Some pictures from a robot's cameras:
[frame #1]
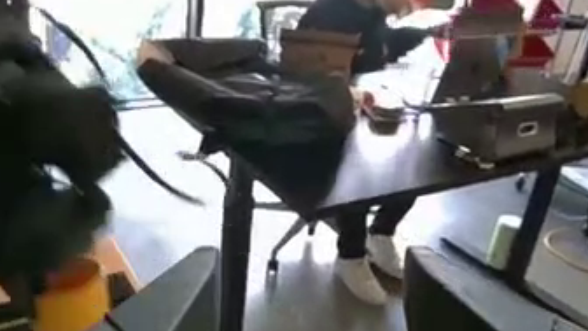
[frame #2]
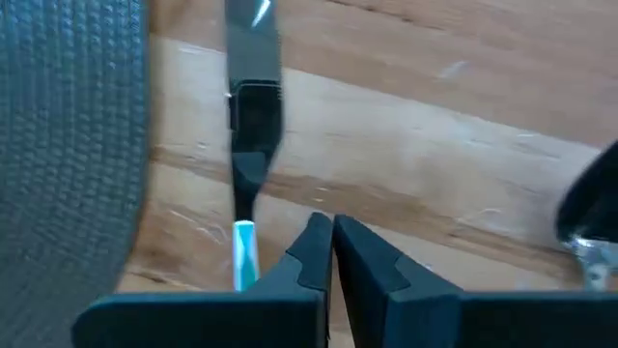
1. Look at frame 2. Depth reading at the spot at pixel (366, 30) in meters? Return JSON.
{"value_m": 0.10}
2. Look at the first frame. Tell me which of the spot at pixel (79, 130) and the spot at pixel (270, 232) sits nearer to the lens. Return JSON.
{"value": "spot at pixel (79, 130)"}
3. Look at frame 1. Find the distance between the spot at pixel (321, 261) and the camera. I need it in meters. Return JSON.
{"value_m": 2.43}
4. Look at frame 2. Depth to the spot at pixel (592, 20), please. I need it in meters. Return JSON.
{"value_m": 0.09}
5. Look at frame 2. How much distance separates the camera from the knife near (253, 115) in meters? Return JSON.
{"value_m": 0.11}
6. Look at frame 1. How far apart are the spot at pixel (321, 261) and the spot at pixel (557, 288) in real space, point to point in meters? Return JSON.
{"value_m": 1.02}
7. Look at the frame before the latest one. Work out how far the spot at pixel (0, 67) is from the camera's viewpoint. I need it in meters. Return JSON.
{"value_m": 0.41}
